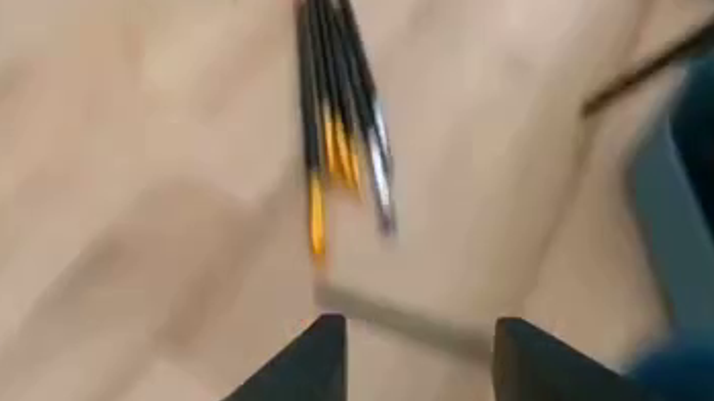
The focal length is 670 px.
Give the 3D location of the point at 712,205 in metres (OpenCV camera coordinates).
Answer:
(0.186, 0.003, 0.342)

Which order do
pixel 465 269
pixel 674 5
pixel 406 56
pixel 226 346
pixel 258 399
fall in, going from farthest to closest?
pixel 674 5
pixel 406 56
pixel 465 269
pixel 226 346
pixel 258 399

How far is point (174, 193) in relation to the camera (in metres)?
0.310

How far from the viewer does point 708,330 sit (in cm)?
30.7

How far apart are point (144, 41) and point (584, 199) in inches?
9.91

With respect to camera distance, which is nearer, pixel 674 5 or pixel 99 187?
pixel 99 187

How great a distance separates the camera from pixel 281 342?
284 millimetres

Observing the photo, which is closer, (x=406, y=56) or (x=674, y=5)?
(x=406, y=56)

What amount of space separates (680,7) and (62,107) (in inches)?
16.84

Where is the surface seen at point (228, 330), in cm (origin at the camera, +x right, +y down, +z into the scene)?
(-5.5, 5.6, 28.1)

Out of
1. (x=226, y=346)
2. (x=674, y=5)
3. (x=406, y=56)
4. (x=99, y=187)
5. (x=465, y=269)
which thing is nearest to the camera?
(x=226, y=346)

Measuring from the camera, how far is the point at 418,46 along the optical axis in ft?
1.324

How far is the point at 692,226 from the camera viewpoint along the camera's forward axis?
0.320m

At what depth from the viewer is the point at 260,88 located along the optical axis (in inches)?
13.99

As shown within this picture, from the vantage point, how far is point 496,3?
444mm

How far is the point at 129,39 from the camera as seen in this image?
0.350m

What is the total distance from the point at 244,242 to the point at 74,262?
72mm

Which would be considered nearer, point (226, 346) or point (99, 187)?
point (226, 346)

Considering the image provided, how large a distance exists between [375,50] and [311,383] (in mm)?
333

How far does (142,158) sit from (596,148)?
0.844 ft

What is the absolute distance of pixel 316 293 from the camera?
300mm

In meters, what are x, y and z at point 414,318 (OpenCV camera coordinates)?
(0.027, 0.055, 0.306)

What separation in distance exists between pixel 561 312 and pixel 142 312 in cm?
20.1
